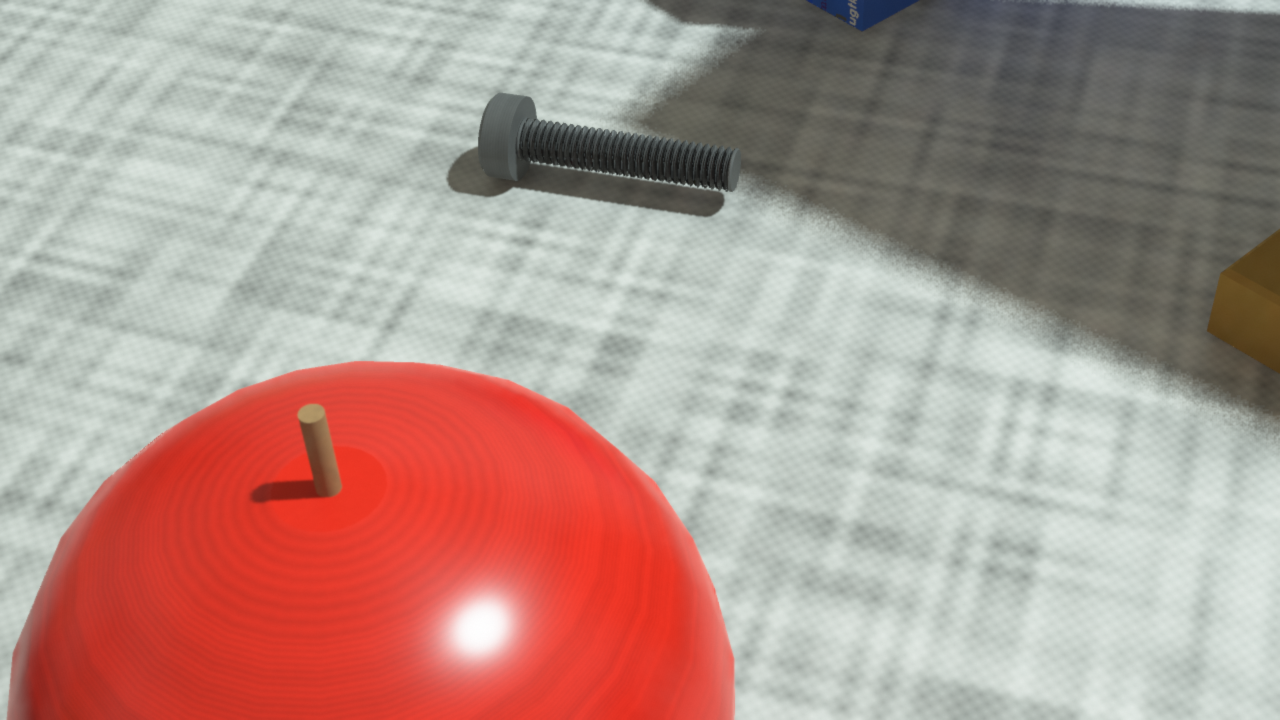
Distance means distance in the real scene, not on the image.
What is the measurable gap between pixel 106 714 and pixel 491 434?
45mm

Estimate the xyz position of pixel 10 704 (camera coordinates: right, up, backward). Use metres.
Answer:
(-0.064, -0.035, -0.181)

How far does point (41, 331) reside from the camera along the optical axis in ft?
0.984

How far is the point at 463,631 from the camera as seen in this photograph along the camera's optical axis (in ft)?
0.540

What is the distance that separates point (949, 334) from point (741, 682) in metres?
0.077

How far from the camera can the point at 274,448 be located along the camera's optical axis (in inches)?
7.00

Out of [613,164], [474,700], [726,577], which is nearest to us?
[474,700]

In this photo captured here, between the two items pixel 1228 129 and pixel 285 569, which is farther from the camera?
pixel 1228 129

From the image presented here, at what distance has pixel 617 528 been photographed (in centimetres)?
17.9

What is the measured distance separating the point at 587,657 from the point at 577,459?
2.3 cm

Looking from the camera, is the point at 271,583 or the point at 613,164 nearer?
the point at 271,583

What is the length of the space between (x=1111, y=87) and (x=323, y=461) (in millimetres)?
216

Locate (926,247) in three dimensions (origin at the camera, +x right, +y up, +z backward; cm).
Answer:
(4.9, 1.9, -30.6)

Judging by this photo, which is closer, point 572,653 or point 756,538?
point 572,653

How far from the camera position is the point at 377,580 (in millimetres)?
166

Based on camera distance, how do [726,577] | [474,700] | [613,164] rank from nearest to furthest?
[474,700], [726,577], [613,164]

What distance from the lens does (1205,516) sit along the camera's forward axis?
0.260 meters

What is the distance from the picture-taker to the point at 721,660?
188 millimetres

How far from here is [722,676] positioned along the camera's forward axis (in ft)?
0.616

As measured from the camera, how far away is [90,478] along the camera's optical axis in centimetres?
27.5

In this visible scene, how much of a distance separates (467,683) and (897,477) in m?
0.119

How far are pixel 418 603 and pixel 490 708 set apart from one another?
12mm

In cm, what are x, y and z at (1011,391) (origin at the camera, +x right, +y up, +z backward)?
(5.8, -0.5, -28.0)
